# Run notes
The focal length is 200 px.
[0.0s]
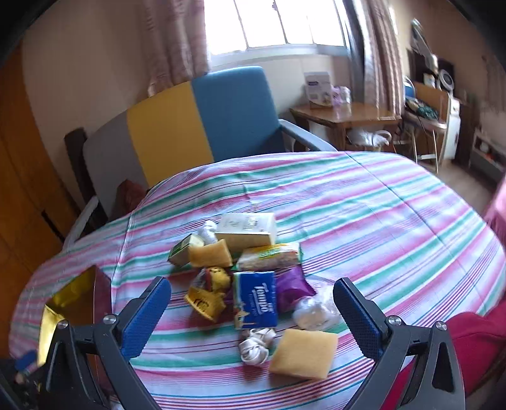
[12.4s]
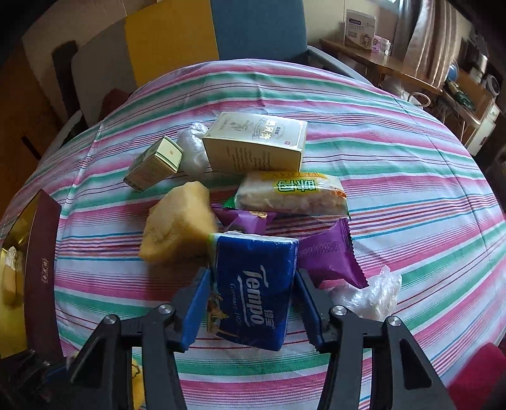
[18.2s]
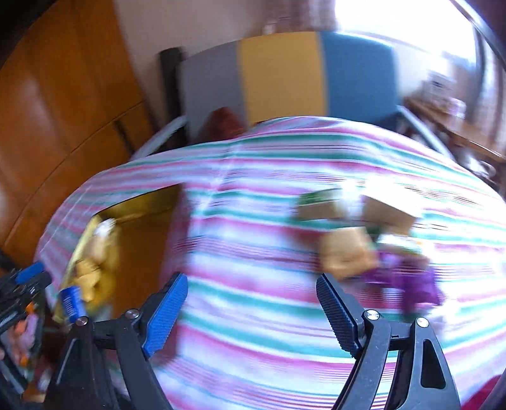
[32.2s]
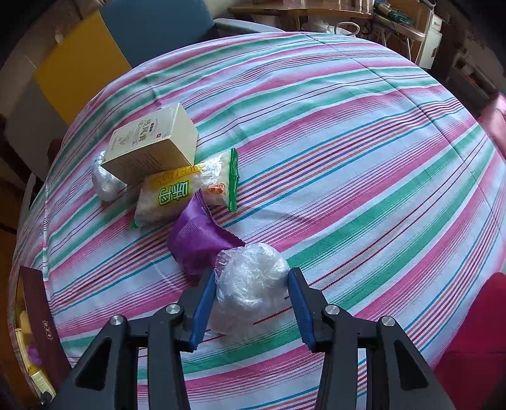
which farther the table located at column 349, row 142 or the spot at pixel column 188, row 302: table located at column 349, row 142
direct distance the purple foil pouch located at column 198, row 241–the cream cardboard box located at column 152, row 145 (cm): 10.0
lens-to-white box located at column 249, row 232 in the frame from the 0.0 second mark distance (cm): 31.3
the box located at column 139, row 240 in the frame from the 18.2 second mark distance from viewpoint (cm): 32.8
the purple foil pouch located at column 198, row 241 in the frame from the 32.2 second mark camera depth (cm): 11.8
